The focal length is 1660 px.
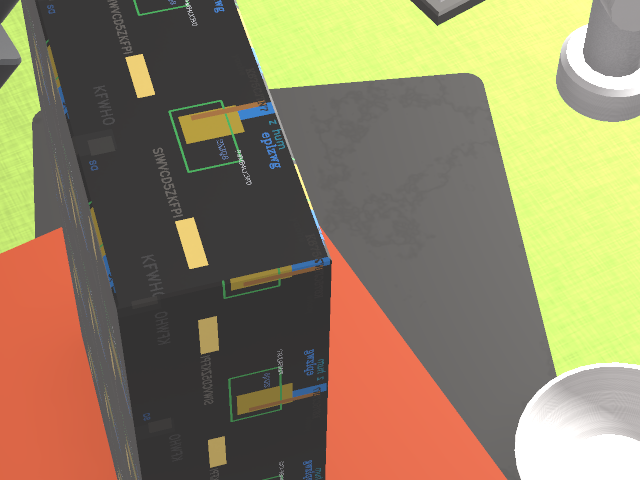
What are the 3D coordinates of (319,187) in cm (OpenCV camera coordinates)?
(0.0, -3.8, 118.7)

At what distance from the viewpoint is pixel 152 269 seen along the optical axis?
1.394ft

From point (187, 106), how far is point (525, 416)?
0.609 metres

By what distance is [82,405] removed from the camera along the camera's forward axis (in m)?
0.734

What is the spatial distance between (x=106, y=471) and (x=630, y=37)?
0.609 metres

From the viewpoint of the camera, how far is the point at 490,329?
111.5 cm

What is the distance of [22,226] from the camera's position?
1.164m

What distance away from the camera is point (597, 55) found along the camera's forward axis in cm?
120.0

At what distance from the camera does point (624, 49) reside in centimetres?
118.6

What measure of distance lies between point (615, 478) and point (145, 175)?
0.664 metres

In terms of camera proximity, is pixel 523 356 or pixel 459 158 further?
pixel 459 158

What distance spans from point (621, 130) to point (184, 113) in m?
0.812

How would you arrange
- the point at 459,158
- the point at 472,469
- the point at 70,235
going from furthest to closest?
the point at 459,158 → the point at 472,469 → the point at 70,235

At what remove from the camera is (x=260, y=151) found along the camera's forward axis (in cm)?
44.9

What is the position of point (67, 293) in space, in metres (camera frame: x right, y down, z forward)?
(-0.117, 0.025, 0.770)

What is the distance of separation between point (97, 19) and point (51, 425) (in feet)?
0.960

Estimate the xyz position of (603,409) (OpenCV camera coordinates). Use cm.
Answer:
(18.1, 10.8, 106.1)

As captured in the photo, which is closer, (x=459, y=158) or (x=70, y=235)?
(x=70, y=235)

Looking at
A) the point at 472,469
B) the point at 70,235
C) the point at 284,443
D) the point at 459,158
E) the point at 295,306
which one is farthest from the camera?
the point at 459,158

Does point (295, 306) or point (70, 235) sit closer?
point (295, 306)

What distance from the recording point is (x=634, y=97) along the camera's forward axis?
120.6cm

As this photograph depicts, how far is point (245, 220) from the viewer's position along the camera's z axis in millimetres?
435
